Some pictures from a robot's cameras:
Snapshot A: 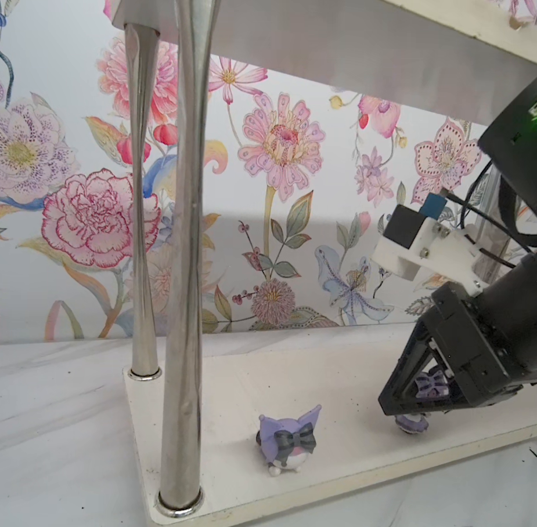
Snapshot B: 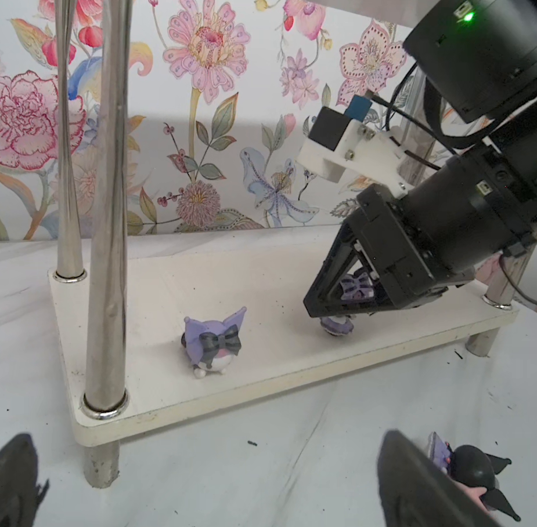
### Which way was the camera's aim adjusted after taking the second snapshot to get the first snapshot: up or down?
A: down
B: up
B

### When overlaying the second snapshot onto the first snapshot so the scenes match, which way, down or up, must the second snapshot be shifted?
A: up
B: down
B

